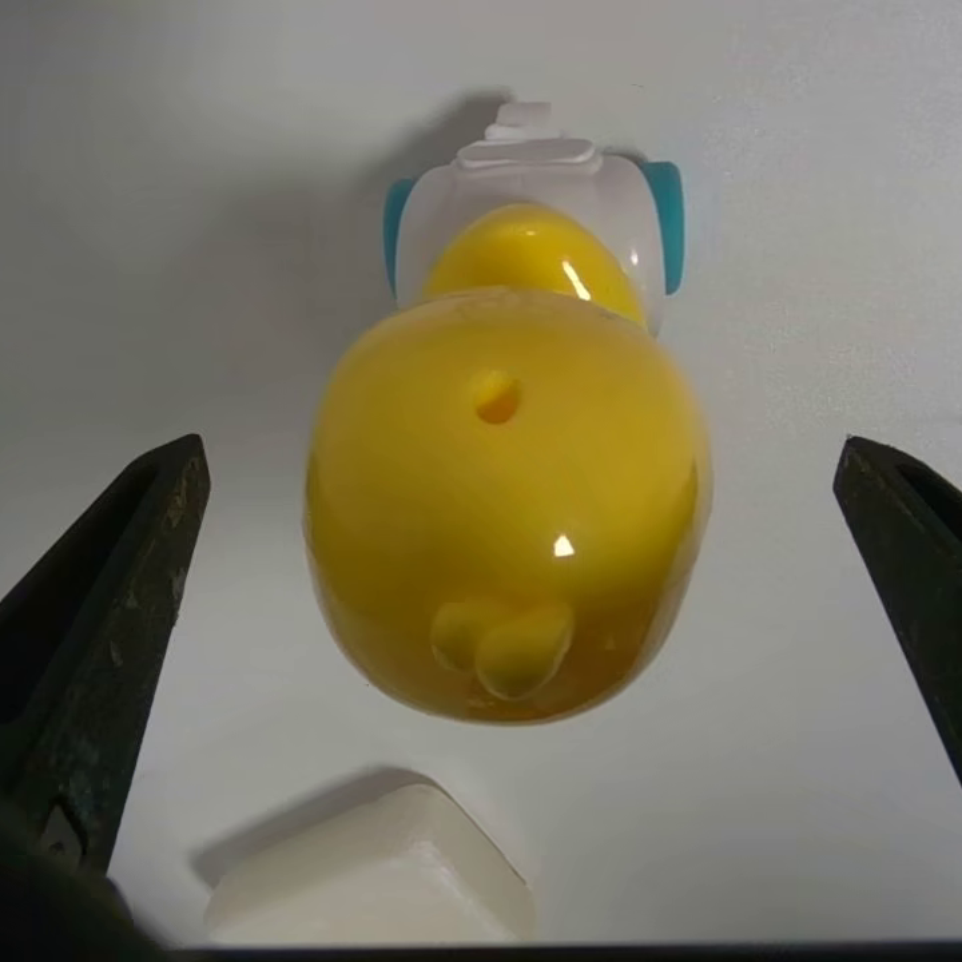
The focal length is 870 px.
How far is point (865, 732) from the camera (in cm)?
22.5
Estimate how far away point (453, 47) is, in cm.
17.2
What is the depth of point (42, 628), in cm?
8.2
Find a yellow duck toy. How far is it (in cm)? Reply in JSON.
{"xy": [511, 449], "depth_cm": 8.0}
